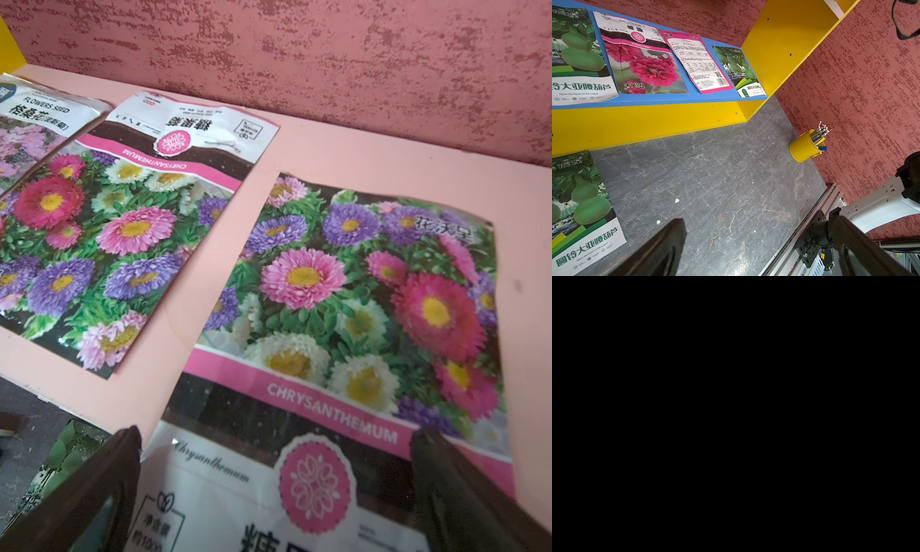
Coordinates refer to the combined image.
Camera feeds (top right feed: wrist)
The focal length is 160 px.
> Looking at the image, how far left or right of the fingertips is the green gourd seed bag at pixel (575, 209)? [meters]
left by 0.302 m
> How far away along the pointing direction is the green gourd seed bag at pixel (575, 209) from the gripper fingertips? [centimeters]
11.5 cm
